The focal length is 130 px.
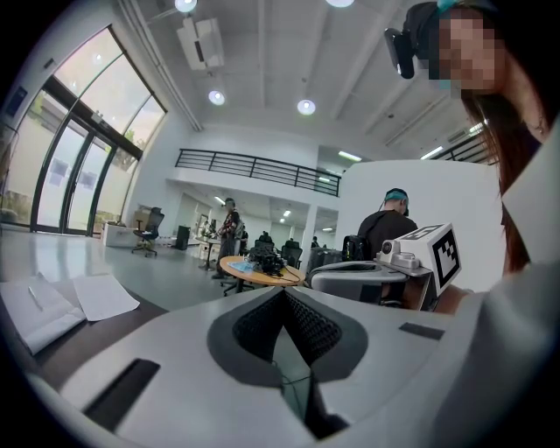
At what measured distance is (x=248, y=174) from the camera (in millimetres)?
4123

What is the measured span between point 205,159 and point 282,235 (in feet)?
17.063

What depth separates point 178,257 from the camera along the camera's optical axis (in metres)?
3.218

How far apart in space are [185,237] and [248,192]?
11.250 feet

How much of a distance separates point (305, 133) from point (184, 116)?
4614 millimetres

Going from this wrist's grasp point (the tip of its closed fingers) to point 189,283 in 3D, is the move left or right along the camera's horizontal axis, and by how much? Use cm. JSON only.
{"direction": "left", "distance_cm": 164.8}

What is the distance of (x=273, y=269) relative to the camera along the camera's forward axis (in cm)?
127.7

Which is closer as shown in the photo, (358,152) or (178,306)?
(178,306)

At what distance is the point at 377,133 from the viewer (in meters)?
4.317

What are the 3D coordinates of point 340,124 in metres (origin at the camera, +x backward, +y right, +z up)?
(-4.476, 2.482, 4.100)

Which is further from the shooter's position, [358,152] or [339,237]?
[358,152]

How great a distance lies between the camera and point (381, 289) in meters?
0.125

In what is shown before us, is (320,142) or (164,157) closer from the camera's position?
(164,157)

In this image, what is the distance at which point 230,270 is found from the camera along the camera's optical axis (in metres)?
1.094

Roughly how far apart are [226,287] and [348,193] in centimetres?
394.3

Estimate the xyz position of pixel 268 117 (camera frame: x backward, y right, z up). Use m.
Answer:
(-4.291, -0.499, 4.068)

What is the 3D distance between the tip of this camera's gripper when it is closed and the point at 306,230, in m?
3.894

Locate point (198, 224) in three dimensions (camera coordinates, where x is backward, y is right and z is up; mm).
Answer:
(-5997, -4158, -74)

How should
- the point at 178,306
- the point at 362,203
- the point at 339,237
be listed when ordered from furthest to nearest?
the point at 339,237 > the point at 362,203 > the point at 178,306

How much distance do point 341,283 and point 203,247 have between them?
14.773ft

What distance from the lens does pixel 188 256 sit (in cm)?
363.2

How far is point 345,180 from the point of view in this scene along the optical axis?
3.918m

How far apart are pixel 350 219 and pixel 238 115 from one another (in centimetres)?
554.1

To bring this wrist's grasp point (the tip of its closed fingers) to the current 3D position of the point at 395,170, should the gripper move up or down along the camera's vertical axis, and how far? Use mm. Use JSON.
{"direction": "up", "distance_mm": 1160}

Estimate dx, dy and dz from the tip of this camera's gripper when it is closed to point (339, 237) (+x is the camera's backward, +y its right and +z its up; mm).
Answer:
(-3576, 1722, -377)

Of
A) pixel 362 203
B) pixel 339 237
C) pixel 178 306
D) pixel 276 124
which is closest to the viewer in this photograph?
pixel 178 306

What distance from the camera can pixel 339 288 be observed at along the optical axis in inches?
5.66
